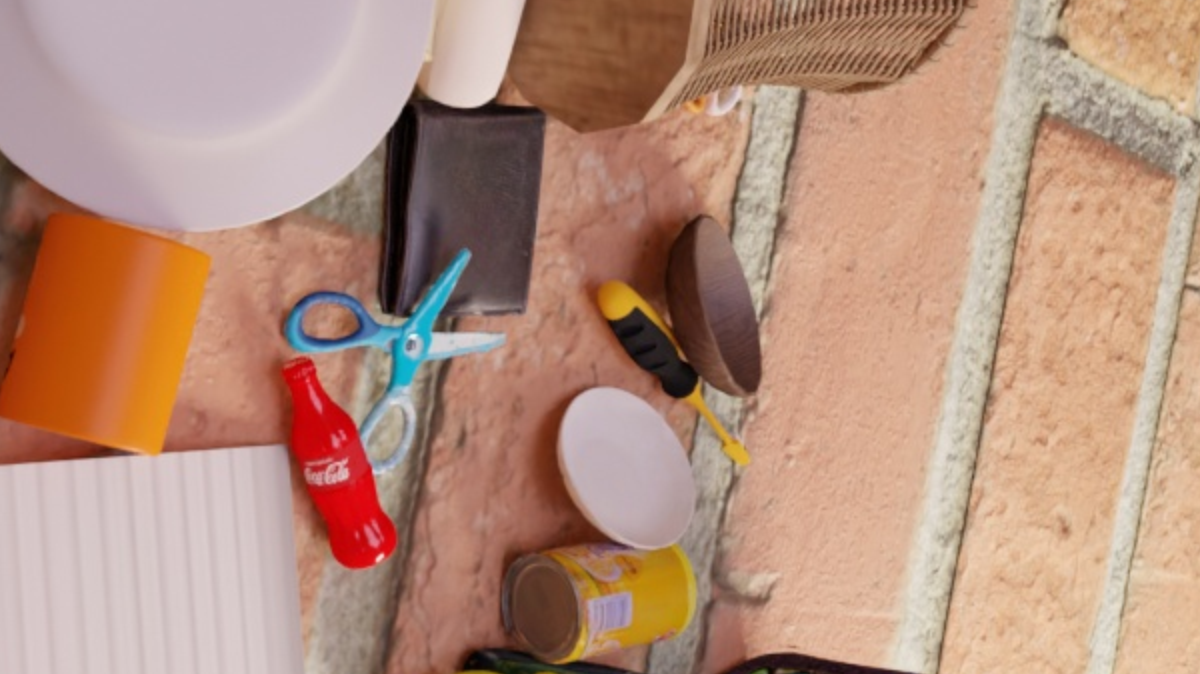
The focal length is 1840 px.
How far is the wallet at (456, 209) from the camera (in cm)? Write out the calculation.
Edges: (462, 108), (462, 316)
Real size ≈ 11.5 cm
Size in pixels = 316 − 108 = 208 px
Distance from the camera = focal length × real size ÷ size in pixels = 1840 × 11.5 ÷ 208 = 101.7 cm
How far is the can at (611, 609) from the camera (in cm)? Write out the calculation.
Edges: (500, 610), (696, 586)
Real size ≈ 11.8 cm
Size in pixels = √((696 − 500)² + (610 − 586)²) = 197 px
Distance from the camera = focal length × real size ÷ size in pixels = 1840 × 11.8 ÷ 197 = 110.2 cm
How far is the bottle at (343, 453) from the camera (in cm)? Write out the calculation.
Edges: (292, 358), (372, 567)
Real size ≈ 11.8 cm
Size in pixels = √((372 − 292)² + (567 − 358)²) = 224 px
Distance from the camera = focal length × real size ÷ size in pixels = 1840 × 11.8 ÷ 224 = 96.9 cm
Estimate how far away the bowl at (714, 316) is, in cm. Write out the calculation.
Edges: (694, 217), (746, 396)
Real size ≈ 11.6 cm
Size in pixels = √((746 − 694)² + (396 − 217)²) = 186 px
Distance from the camera = focal length × real size ÷ size in pixels = 1840 × 11.6 ÷ 186 = 114.8 cm
